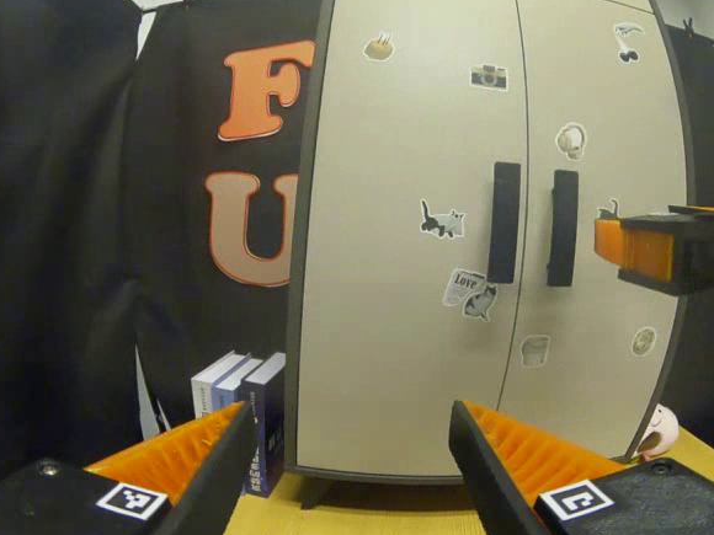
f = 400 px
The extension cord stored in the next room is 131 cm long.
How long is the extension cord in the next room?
131 cm
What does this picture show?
A pale two-door cabinet decorated with stickers stands in front of black fabric, with orange-padded gripper fingers reaching in from the edges.
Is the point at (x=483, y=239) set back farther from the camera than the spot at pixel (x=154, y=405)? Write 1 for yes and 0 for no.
0
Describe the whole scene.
A light-coloured cabinet with two closed doors, dark handles and small stickers stands on a yellowish wood-look surface. To its left, a few thick books stand upright below large orange and pinkish letters on a black fabric backdrop. Black and orange gripper fingers with square markers come in at the bottom, and a similar black and orange part is at the right.
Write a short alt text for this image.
Gripper fingers in front of a sticker-covered cabinet with dark handles.
